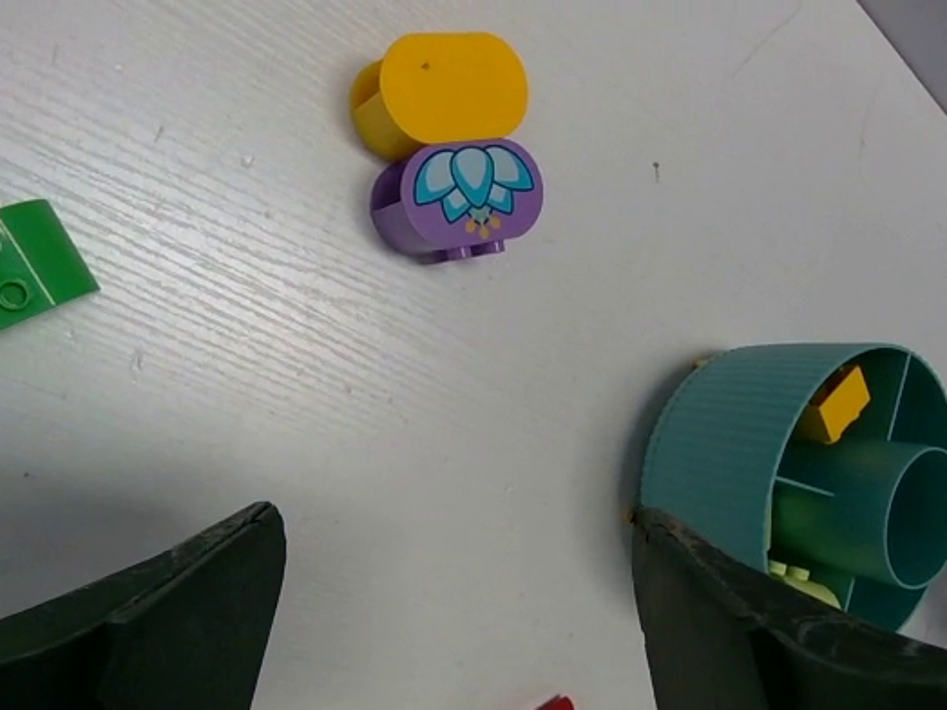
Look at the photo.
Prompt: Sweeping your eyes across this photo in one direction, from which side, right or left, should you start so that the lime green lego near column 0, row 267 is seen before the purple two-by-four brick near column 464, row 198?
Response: Left

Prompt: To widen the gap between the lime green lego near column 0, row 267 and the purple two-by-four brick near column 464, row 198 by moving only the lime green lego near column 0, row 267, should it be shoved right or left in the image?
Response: Left

